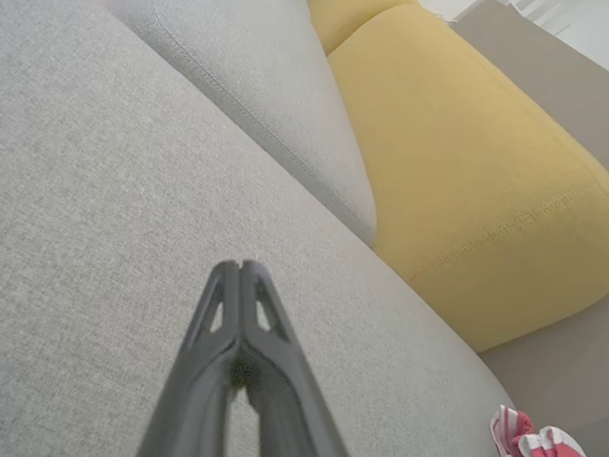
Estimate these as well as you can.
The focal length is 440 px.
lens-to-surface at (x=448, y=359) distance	521 millimetres
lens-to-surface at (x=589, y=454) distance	866 millimetres
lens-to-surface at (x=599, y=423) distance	785 millimetres
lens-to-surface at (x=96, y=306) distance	179 millimetres
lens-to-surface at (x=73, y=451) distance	144 millimetres
